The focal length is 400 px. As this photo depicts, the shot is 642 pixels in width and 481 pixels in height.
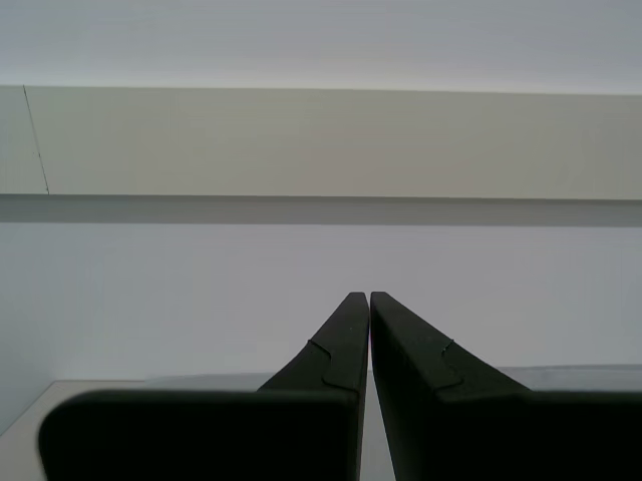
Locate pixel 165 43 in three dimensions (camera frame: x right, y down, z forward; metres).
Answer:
(-0.189, -0.232, 0.451)

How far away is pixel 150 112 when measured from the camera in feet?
1.466

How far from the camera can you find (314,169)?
1.551 ft

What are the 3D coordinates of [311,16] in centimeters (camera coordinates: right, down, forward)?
(-2.0, -26.0, 44.6)

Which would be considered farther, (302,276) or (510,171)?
(302,276)

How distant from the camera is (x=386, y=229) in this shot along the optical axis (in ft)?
1.794

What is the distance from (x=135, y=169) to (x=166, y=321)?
0.232 m

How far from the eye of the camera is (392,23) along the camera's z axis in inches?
17.71

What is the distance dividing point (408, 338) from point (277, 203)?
46.8 cm

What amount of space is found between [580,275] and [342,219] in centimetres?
36.3

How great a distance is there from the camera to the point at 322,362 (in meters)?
0.065

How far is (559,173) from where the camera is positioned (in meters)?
0.482

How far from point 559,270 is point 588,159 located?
0.172 m

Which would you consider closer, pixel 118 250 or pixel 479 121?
pixel 479 121

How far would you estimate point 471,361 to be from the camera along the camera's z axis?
0.213ft

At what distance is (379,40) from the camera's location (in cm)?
45.5

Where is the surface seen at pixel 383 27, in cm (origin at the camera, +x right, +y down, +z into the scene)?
(6.3, -25.0, 45.1)

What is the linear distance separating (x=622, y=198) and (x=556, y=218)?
7.9 cm

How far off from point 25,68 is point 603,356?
35.16 inches

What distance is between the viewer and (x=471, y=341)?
1.987 ft

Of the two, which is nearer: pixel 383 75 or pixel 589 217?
pixel 383 75
